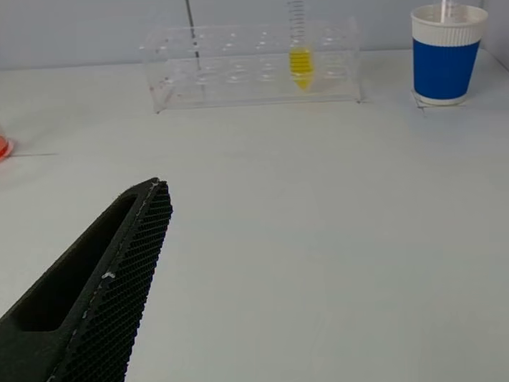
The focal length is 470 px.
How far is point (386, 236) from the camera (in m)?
0.342
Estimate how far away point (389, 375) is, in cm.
24.9
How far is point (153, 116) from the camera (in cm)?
52.5
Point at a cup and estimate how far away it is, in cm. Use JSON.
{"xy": [447, 32], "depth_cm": 45.6}
